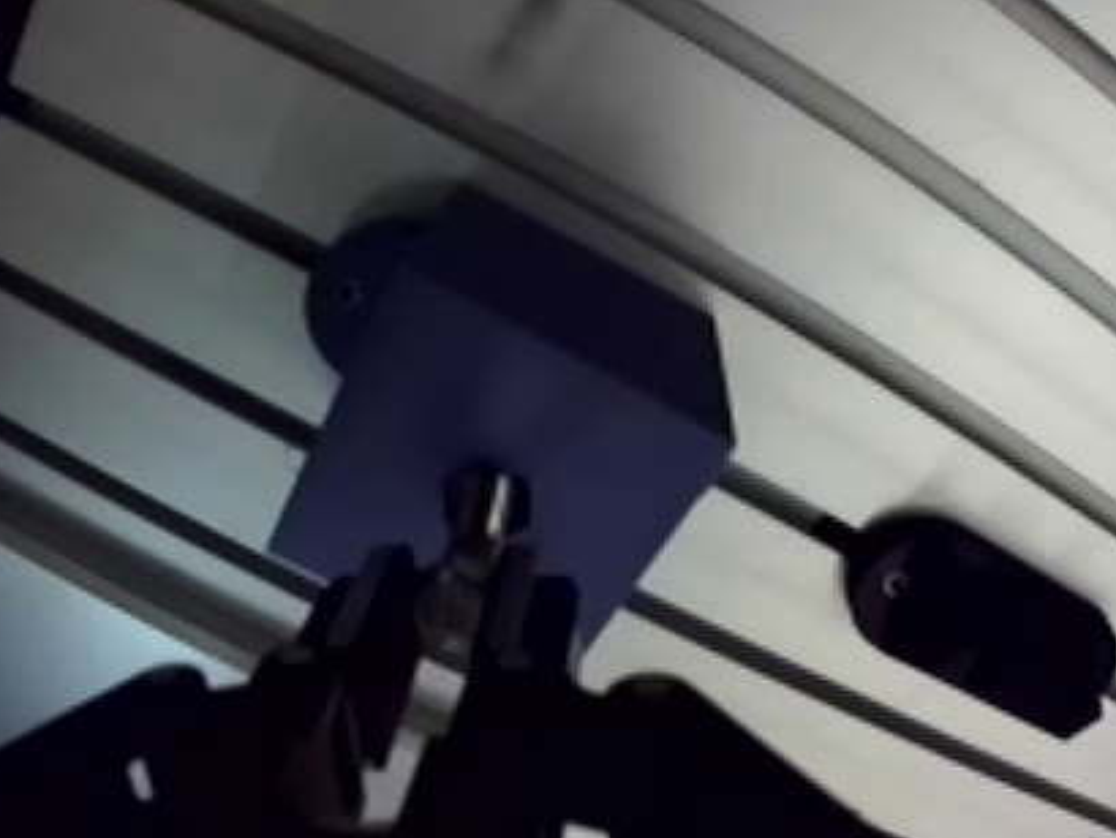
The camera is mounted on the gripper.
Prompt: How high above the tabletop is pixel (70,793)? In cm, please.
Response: 17.7

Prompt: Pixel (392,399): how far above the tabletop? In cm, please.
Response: 7.0

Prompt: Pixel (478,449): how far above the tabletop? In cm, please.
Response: 7.1

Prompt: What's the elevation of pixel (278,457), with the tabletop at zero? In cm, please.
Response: 0.0

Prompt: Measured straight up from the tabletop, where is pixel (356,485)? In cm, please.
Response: 7.0

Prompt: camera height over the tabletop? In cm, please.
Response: 25.3

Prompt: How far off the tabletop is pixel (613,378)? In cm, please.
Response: 6.9

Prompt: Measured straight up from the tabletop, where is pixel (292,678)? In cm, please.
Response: 15.3

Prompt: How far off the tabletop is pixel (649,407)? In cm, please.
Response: 7.0

